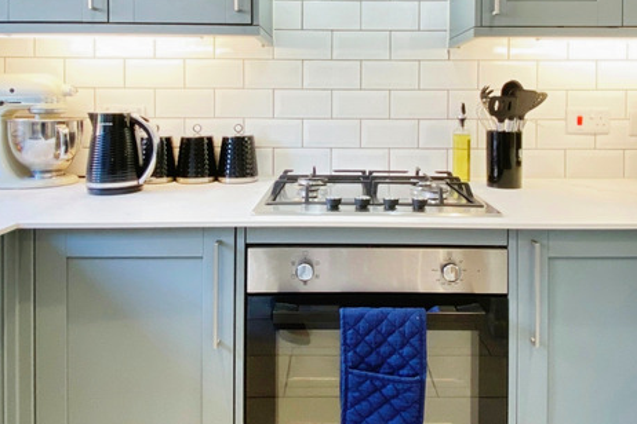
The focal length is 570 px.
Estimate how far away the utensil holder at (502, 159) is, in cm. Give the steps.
Edges: (504, 130), (503, 188)
Real size ≈ 19.1 cm
Size in pixels = sqrt((504 - 503)^2 + (188 - 130)^2) = 58 px
Depth = focal length * real size / size in pixels = 570 * 19.1 / 58 = 187.7 cm
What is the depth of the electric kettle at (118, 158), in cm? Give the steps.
Edges: (122, 112), (122, 194)
Real size ≈ 24.5 cm
Size in pixels = 194 - 112 = 82 px
Depth = focal length * real size / size in pixels = 570 * 24.5 / 82 = 170.3 cm
